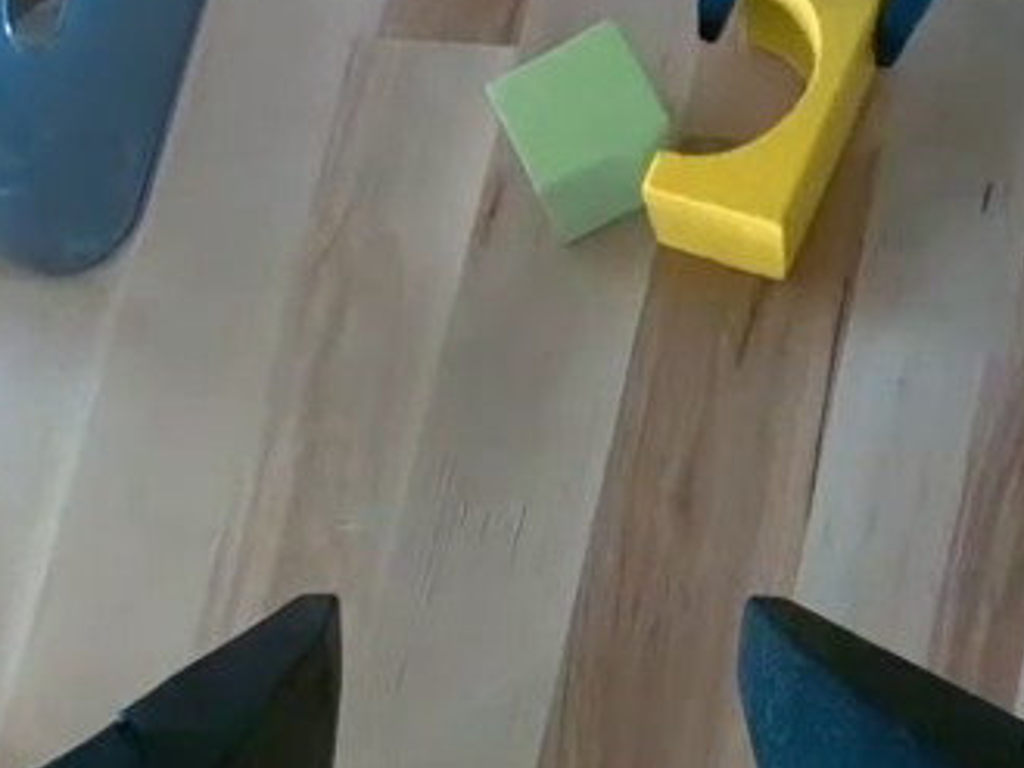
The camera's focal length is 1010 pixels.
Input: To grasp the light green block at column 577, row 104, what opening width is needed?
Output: Roughly 3.0 centimeters.
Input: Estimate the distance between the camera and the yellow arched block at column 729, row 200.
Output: Roughly 19.7 centimeters.
